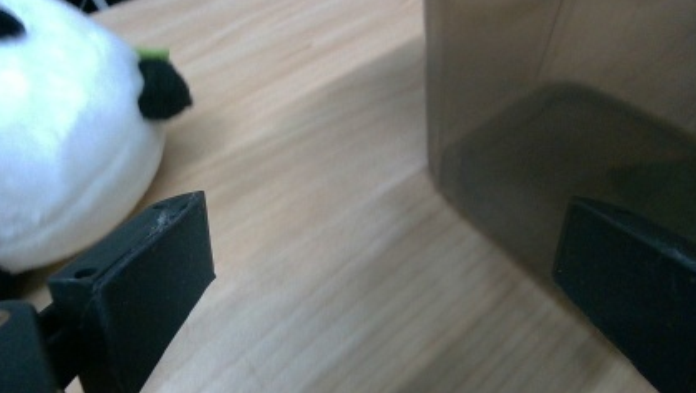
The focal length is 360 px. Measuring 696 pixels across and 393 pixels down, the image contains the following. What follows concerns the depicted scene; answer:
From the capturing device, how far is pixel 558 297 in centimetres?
14.0

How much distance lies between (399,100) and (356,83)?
32 mm

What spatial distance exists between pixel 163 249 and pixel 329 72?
19.5 centimetres

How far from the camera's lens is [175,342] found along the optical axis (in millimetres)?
142

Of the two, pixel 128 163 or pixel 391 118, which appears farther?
pixel 391 118

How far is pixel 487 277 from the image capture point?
14.8 centimetres

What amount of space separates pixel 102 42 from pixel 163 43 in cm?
14.8

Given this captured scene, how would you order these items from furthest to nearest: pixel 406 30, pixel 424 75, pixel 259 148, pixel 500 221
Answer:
pixel 406 30, pixel 424 75, pixel 259 148, pixel 500 221

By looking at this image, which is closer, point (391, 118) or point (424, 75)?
point (391, 118)

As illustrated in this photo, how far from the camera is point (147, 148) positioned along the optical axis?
155 millimetres

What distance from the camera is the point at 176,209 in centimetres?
7.8

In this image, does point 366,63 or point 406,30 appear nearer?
point 366,63

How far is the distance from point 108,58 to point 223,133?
0.239 ft

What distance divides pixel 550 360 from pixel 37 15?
23.4 cm

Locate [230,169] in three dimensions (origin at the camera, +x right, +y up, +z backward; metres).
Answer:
(-0.064, 0.014, -0.195)

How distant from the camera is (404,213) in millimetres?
170

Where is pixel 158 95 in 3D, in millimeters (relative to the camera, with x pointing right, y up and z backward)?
(-81, 43, -153)

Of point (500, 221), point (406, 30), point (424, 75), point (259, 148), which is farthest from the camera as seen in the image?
point (406, 30)

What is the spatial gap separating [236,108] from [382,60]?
0.334 ft

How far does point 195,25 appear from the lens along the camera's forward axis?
29.3 cm

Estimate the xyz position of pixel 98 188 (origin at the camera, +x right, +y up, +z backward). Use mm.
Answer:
(-96, 3, -137)

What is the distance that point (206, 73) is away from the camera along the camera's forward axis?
0.251 m

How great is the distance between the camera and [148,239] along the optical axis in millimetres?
67
